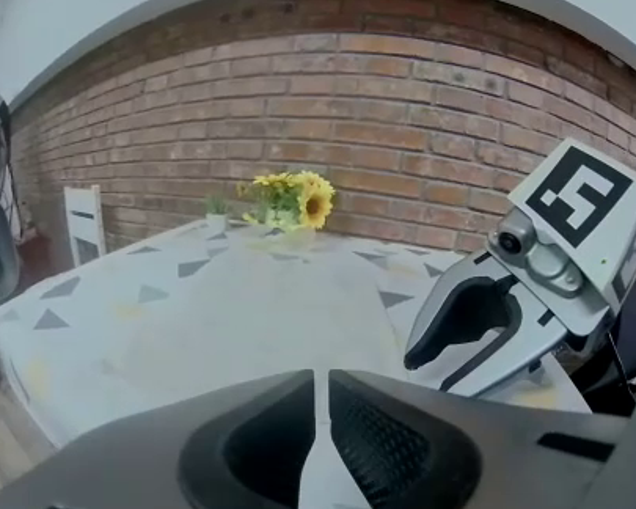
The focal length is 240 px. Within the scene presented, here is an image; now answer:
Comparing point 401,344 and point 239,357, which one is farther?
point 401,344

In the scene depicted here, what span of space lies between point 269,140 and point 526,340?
67.3 centimetres

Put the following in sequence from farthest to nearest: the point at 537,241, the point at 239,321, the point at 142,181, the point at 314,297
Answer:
the point at 142,181
the point at 314,297
the point at 239,321
the point at 537,241

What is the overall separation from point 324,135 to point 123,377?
61.8cm

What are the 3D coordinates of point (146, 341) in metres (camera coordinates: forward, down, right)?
(0.226, 0.098, -0.194)

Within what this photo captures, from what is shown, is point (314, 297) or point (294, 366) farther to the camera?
point (314, 297)

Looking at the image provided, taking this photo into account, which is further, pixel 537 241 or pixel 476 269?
pixel 476 269

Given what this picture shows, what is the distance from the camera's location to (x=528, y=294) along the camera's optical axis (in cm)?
12.4

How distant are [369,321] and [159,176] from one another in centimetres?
84.4

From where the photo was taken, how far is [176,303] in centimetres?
30.1

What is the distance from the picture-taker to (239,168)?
2.157ft

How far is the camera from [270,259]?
46.6 cm

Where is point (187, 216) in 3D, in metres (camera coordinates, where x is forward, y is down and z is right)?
(0.754, -0.132, -0.448)

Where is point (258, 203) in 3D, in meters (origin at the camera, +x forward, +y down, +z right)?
(0.537, -0.119, -0.139)

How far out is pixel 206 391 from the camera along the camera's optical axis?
18.3cm

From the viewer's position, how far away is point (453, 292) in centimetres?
17.0

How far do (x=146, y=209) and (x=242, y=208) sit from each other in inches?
17.25

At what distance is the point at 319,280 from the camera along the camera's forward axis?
0.40 meters

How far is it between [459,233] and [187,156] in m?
0.85

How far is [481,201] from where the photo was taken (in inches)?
20.96

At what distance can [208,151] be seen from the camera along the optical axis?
2.166 feet

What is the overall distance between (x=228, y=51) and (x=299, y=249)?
0.62 m

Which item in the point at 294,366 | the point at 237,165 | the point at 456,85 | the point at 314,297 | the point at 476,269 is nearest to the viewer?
the point at 476,269
